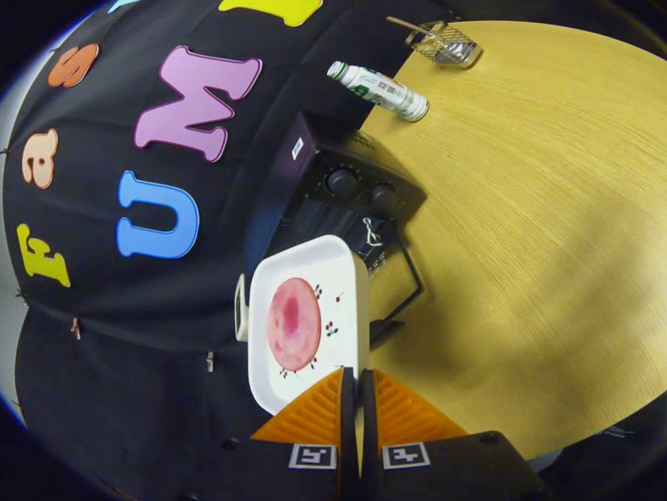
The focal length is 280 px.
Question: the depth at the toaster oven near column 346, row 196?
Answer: The camera is 34.9cm from the toaster oven near column 346, row 196.

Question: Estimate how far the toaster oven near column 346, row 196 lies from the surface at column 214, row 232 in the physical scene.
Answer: Roughly 65.2cm.

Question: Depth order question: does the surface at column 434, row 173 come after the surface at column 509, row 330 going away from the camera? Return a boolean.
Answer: true

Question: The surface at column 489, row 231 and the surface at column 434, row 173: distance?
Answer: ~15.3cm

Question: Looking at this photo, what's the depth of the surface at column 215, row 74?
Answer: It's 56.4cm away.

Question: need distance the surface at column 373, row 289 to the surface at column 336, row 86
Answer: It comes to 65.4cm.

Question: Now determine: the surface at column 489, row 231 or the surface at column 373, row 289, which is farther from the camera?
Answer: The surface at column 373, row 289 is further away.

